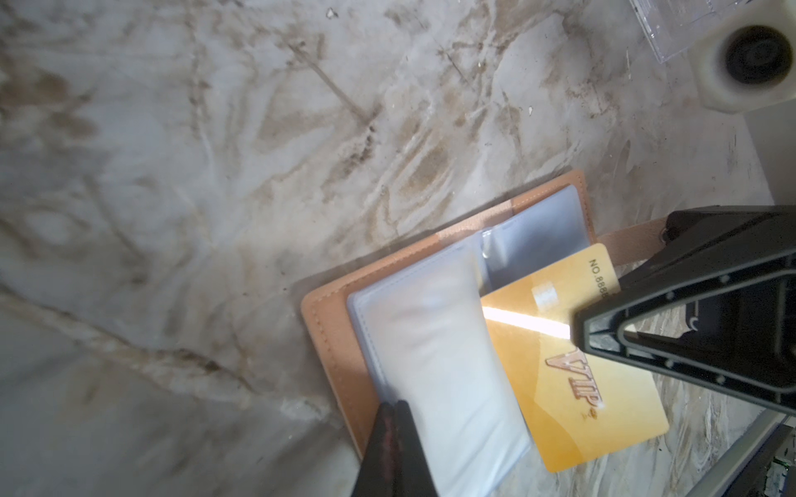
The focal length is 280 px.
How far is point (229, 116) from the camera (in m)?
0.082
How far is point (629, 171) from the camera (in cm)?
18.6
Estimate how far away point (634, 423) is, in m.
0.121
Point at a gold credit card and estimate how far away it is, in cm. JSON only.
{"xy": [590, 401], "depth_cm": 12.2}
